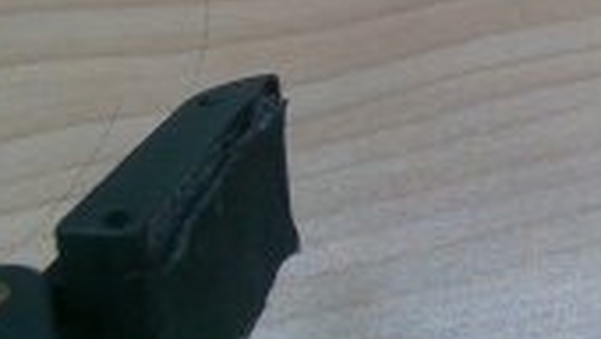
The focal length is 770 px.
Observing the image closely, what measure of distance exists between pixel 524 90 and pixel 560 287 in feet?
0.143

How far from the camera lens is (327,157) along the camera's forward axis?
0.162 metres

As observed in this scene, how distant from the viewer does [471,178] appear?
15.5cm

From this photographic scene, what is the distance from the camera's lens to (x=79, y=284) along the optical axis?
2.87 inches

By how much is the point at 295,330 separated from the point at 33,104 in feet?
0.246

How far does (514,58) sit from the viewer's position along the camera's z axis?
164 millimetres

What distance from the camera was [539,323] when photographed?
141 millimetres

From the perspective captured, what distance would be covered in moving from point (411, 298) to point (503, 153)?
3.5 centimetres

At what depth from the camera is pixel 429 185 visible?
0.512 ft

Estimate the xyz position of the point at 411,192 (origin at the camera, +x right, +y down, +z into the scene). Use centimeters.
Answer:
(2.3, 0.5, 15.6)

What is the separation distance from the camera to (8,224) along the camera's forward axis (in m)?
0.166

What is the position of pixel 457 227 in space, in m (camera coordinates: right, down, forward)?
(0.031, 0.012, 0.151)

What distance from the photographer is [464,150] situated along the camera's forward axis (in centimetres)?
15.8

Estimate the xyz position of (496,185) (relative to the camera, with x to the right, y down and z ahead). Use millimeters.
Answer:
(40, 4, 154)

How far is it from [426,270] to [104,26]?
9.1cm

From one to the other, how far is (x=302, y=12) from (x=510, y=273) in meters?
0.076

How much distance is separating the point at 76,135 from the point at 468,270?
8.5cm

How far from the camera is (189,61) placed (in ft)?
0.578
